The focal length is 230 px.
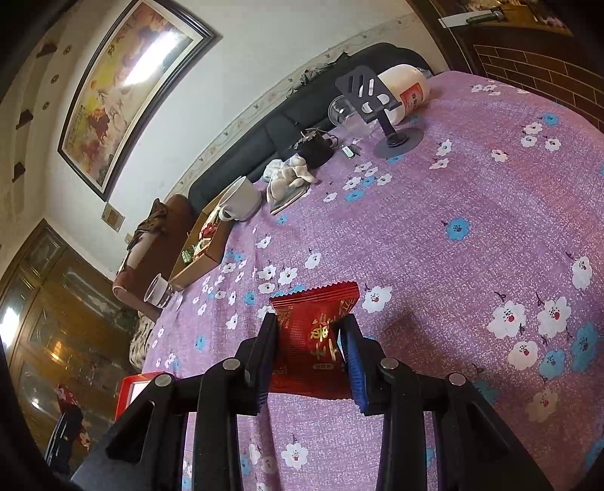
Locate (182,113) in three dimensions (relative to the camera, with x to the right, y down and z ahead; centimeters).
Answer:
(-90.9, -105.5, 125.5)

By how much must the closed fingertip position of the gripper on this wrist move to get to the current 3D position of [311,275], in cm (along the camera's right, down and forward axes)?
(0.2, -2.1, 10.5)

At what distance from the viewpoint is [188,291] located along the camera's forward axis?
0.449 metres

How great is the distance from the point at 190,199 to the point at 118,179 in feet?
3.113

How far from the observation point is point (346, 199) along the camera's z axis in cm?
27.9

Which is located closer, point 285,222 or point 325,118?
point 285,222

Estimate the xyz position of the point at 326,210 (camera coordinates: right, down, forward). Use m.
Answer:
(0.024, -0.064, 0.294)

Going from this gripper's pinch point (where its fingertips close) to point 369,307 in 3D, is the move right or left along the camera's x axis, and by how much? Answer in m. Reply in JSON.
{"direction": "right", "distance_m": 0.045}

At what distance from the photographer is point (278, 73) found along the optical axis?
1.132 meters

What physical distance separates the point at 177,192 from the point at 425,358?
6.848 feet

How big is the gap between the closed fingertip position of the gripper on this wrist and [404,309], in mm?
69

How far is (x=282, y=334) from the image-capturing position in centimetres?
11.1

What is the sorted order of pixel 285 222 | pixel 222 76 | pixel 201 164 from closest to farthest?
1. pixel 285 222
2. pixel 222 76
3. pixel 201 164

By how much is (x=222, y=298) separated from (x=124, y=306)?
10.962 feet

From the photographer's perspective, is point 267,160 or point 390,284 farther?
point 267,160

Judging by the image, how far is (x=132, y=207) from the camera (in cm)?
177.3

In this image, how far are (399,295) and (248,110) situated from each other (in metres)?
1.603

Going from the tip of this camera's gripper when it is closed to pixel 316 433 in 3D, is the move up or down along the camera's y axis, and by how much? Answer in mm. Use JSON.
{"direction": "down", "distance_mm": 85}

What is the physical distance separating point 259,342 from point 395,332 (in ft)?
0.312

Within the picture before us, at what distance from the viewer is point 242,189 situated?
43.1 centimetres

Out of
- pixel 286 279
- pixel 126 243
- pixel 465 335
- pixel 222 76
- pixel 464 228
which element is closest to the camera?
pixel 465 335

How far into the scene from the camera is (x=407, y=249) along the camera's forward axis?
0.586 ft

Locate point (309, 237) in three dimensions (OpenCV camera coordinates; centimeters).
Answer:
(0.2, -2.7, 27.5)

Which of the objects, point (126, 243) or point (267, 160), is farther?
point (126, 243)

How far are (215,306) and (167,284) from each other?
225 millimetres

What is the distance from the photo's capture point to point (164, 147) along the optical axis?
1.417m

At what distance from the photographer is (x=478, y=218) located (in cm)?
14.6
